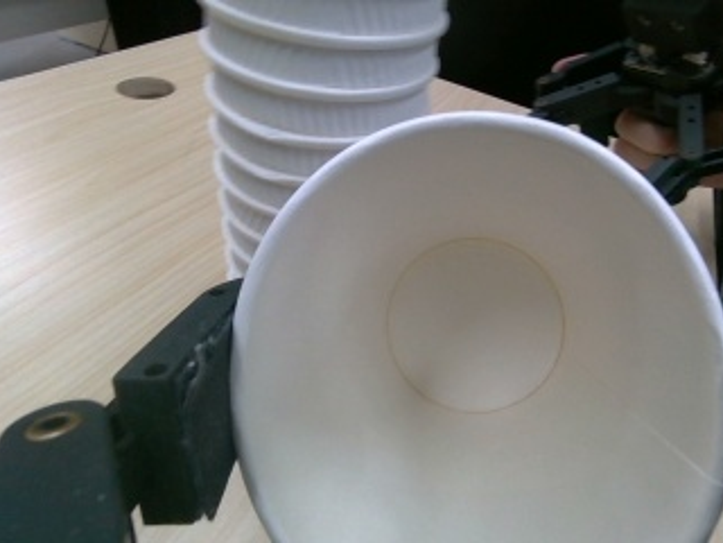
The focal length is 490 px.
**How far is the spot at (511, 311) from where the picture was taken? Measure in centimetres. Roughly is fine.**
10 cm

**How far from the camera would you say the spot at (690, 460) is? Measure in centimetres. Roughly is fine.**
7 cm

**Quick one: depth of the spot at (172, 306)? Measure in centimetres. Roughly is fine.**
28 cm

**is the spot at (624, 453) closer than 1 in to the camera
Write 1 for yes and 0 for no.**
0

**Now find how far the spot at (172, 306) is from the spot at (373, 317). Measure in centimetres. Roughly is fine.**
21 cm

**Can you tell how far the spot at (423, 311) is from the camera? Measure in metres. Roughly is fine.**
0.10 m

